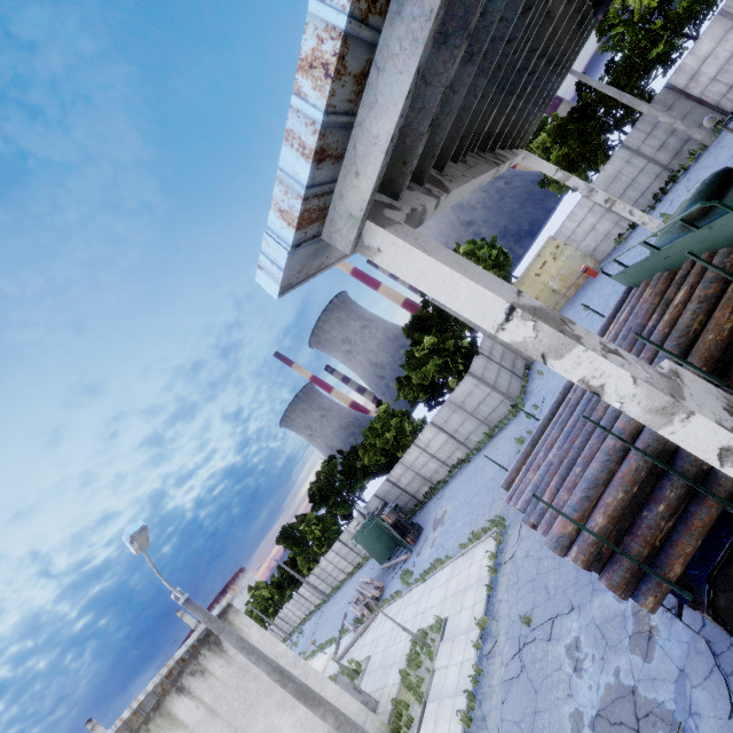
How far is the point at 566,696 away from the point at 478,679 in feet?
13.1

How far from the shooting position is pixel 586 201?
23766 millimetres

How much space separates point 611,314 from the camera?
8.48m

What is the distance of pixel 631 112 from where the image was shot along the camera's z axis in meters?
22.1

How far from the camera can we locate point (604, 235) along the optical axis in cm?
2428

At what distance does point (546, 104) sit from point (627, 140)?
1383 cm

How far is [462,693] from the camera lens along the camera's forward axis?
11617 millimetres

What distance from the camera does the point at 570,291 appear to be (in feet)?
88.0

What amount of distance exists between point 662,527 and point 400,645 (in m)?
17.5

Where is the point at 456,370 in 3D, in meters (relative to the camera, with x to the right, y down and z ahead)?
(6.93, 0.31, 28.23)

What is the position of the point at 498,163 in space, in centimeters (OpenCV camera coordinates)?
(305, -468, 844)

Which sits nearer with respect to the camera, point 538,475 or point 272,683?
point 538,475

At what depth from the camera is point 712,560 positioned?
554 cm

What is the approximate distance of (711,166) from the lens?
1780 centimetres

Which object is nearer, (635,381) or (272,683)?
(635,381)

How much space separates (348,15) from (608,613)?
11473 millimetres

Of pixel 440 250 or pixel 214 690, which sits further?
pixel 214 690

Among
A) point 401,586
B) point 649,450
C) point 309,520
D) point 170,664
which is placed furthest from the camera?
point 309,520

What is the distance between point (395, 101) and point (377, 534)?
32.6m

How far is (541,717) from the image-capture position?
8.47m

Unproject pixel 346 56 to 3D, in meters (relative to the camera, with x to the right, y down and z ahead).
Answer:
(-0.11, -1.75, 2.07)

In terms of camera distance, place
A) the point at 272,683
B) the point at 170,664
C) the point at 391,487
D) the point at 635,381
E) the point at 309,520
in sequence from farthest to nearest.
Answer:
the point at 309,520, the point at 391,487, the point at 272,683, the point at 170,664, the point at 635,381

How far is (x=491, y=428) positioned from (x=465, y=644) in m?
13.9
